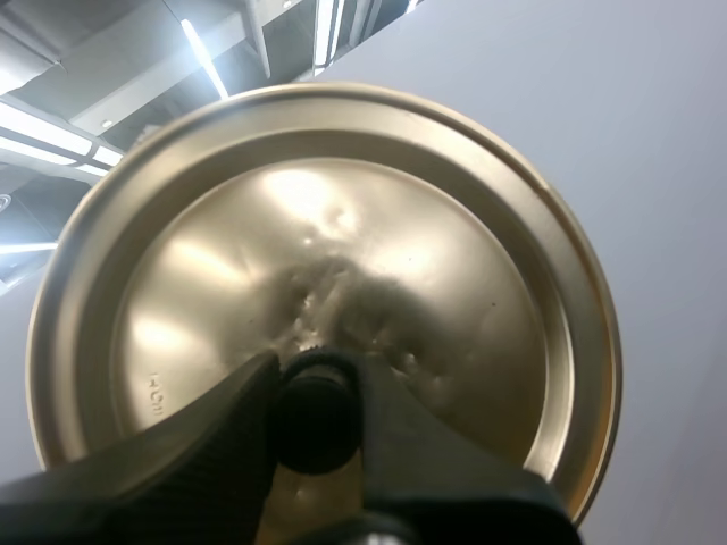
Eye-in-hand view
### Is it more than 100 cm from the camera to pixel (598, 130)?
Nope.

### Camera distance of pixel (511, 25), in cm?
Around 40.5 cm.

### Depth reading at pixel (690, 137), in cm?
Around 42.8 cm.

